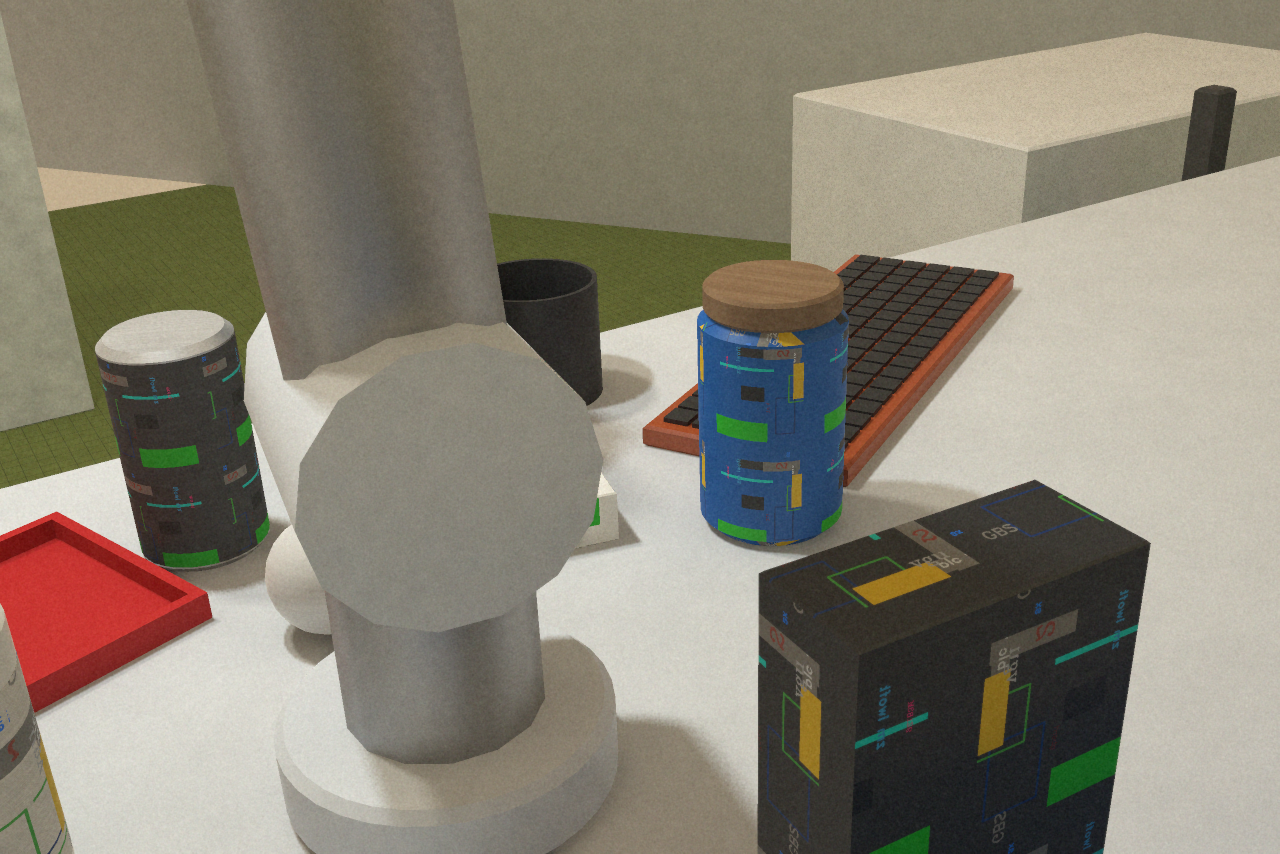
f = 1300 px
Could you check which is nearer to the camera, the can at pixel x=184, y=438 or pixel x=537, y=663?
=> pixel x=537, y=663
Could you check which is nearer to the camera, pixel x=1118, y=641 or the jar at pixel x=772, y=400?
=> pixel x=1118, y=641
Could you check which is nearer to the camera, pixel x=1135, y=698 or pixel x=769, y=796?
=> pixel x=769, y=796
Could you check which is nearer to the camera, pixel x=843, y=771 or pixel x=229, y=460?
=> pixel x=843, y=771
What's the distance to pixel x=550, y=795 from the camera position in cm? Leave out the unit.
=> 46.6
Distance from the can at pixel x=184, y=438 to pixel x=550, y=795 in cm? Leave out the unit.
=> 28.5
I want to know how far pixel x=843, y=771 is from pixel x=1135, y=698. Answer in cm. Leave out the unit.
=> 28.5
